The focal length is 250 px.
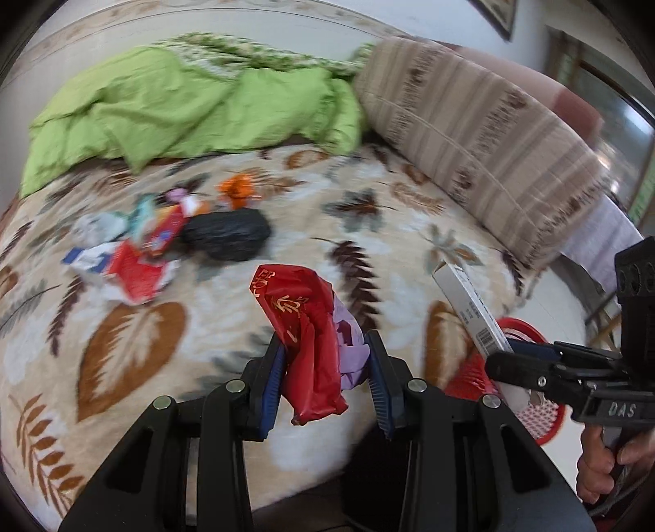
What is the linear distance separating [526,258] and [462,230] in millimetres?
170

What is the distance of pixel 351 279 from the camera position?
0.319m

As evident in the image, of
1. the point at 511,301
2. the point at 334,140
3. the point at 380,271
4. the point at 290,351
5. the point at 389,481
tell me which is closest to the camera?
the point at 290,351

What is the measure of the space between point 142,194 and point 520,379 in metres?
0.571

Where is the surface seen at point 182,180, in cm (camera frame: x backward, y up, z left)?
(-42.9, 18.9, 29.3)

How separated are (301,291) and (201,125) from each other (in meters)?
0.636

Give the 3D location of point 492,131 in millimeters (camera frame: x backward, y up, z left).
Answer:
(-410, 318, -375)

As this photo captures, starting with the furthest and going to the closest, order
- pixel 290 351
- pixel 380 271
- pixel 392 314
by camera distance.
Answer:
pixel 380 271 → pixel 392 314 → pixel 290 351

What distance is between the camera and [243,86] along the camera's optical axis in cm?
52.8

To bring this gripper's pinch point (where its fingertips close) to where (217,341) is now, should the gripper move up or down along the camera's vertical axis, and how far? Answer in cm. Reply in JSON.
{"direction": "down", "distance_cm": 3.3}

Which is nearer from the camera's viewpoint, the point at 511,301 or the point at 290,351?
the point at 290,351

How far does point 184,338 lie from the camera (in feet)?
0.712

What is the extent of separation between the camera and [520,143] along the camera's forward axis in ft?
1.192

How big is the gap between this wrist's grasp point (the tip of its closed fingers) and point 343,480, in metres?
0.165

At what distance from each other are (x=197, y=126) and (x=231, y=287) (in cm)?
49.5

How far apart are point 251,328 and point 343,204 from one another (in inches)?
11.86

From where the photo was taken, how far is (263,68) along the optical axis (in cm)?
58.8

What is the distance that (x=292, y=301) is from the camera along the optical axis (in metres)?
0.101

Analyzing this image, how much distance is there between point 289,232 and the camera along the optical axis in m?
0.371

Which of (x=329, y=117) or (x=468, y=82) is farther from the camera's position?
(x=329, y=117)

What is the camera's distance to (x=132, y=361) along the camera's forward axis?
0.180 meters

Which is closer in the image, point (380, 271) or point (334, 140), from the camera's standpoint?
point (380, 271)

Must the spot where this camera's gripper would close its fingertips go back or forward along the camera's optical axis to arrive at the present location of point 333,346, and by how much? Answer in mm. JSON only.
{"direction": "back", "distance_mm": 40}

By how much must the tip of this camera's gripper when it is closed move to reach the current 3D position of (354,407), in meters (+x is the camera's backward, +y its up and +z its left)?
(-0.084, -0.094, -0.027)

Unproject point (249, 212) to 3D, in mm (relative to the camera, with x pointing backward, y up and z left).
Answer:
(-312, 79, 100)

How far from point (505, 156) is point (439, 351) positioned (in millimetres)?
450

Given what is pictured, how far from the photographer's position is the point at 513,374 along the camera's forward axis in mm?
103
